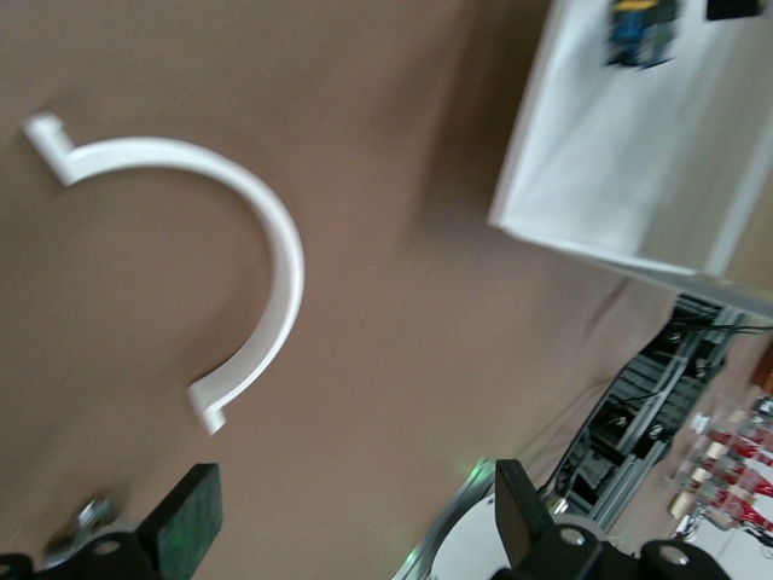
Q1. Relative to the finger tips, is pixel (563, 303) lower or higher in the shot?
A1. Higher.

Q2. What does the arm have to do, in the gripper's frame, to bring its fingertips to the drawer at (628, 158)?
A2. 204mm to the right, 154mm up, 229mm forward.

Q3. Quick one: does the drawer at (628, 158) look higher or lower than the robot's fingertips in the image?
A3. Higher.

